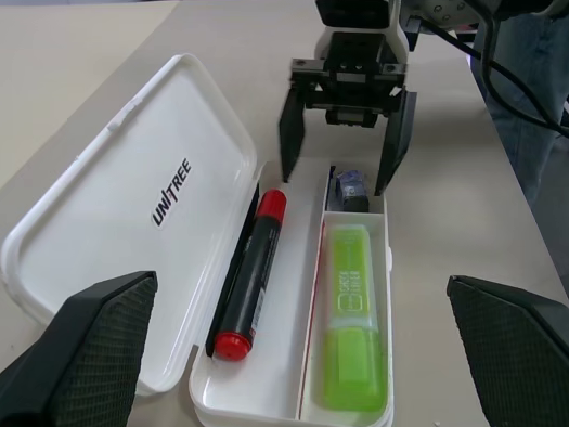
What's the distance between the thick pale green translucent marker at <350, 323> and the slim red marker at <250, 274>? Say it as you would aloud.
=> Six centimetres.
